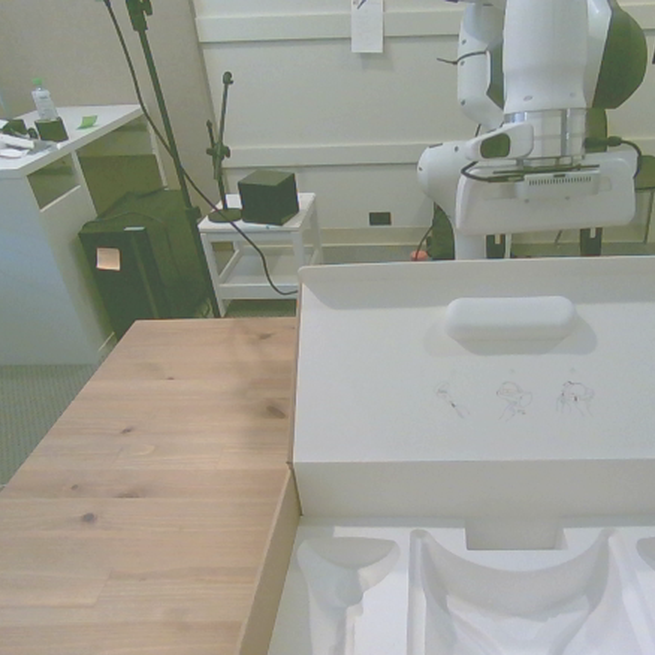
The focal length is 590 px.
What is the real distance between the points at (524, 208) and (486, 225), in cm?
4.4
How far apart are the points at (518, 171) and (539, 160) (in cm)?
2.5
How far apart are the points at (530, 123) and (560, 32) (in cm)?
8.5
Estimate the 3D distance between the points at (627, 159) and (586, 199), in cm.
5.7
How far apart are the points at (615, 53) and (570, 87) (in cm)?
10.5
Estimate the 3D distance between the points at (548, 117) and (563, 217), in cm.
11.0
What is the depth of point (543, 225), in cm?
65.9
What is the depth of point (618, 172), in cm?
63.8
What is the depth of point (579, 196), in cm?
64.7
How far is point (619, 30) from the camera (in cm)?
64.5
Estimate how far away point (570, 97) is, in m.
0.594
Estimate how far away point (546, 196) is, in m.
0.648
